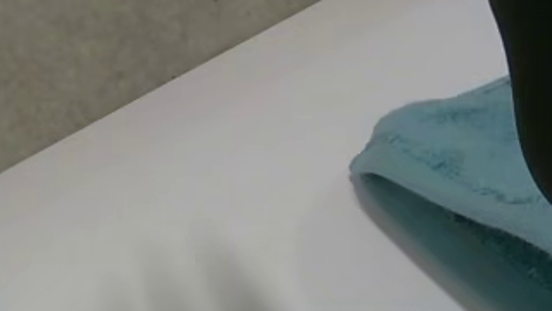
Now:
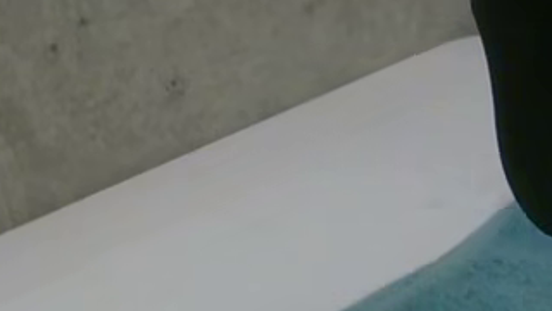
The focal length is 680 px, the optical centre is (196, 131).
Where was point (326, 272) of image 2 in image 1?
out of view
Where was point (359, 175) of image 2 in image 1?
out of view
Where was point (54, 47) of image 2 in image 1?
out of view
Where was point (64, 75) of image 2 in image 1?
out of view
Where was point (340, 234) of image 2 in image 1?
out of view
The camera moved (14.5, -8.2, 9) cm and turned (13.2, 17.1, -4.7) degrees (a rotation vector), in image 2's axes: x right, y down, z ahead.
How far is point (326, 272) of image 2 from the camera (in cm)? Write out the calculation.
In image 1: out of view, so can't triangulate
Depth ≈ 44.9 cm
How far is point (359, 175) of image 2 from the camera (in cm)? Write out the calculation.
In image 1: out of view, so can't triangulate
Depth ≈ 58.2 cm
